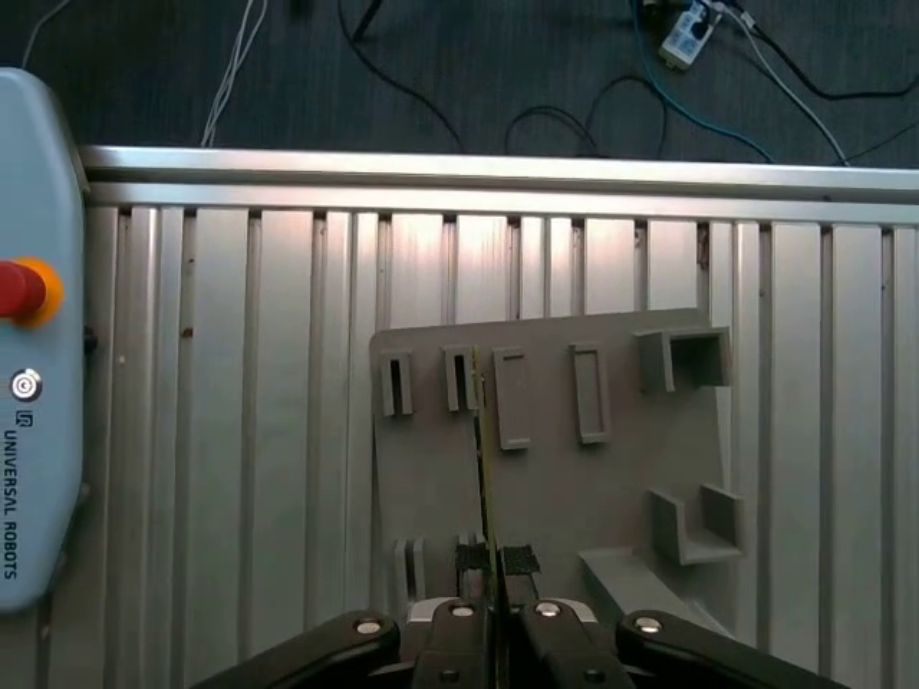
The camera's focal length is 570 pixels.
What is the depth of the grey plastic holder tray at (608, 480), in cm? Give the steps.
True span ≈ 20.7 cm
Edges: (377, 471), (720, 461)
Span in the image = √((720 − 377)² + (471 − 461)²) = 343 px
Distance from the camera = focal length × true span / span in the image = 570 × 20.7 / 343 = 34.4 cm
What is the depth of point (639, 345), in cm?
34.0
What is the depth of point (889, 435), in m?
0.35
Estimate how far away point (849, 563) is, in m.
0.35
